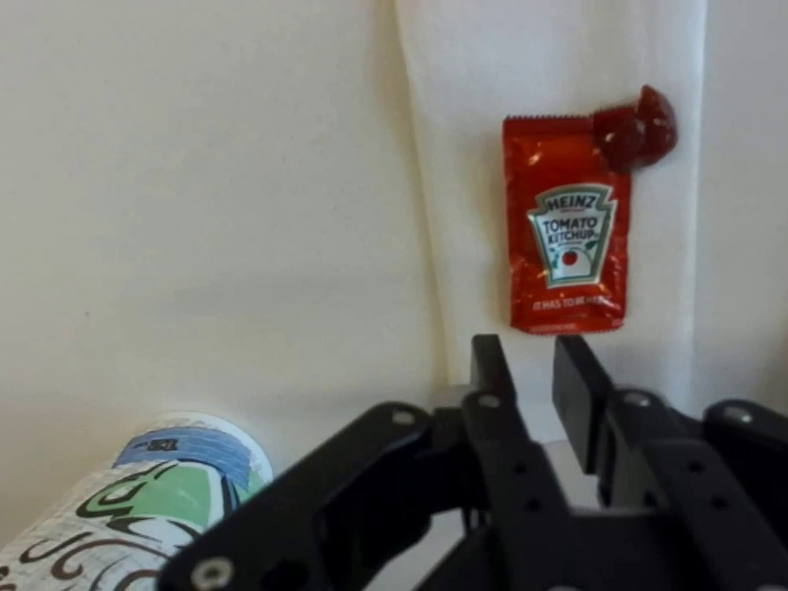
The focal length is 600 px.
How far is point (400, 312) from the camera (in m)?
0.206
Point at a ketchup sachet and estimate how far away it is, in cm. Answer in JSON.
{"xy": [568, 226], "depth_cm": 18.6}
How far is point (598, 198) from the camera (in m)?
0.180
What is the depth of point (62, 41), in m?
0.177
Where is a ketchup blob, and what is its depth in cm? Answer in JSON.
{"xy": [643, 130], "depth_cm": 17.0}
